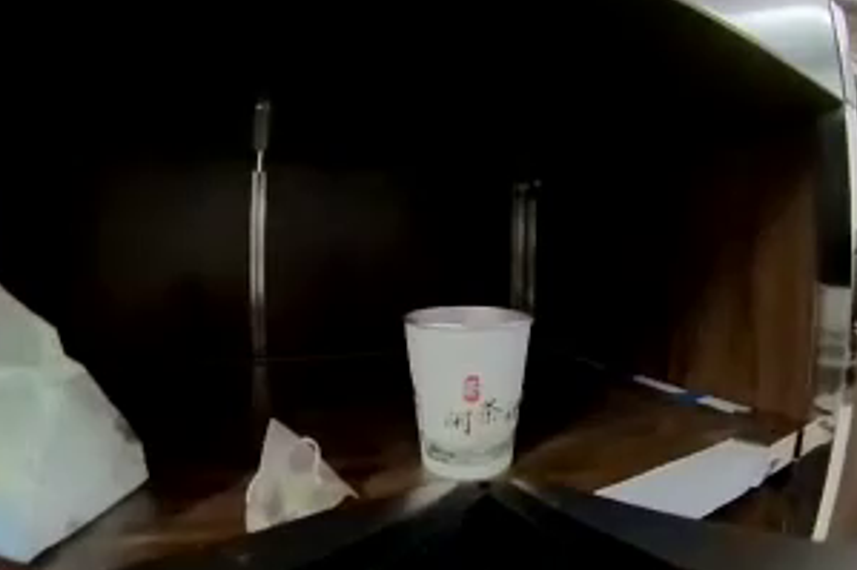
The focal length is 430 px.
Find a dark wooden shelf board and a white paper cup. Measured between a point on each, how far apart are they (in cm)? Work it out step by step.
Dark wooden shelf board: at (669, 445), depth: about 21.9 cm
White paper cup: at (468, 393), depth: about 20.5 cm
Gap across the image: about 12.0 cm
Depth gap = 21.9 - 20.5 = 1.4 cm
Straight-line distance = sqrt(gap across the image^2 + depth gap^2) = sqrt(12.0^2 + 1.4^2) = 12.1 cm
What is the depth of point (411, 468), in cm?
21.7
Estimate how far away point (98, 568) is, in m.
0.128
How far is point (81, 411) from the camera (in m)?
0.158
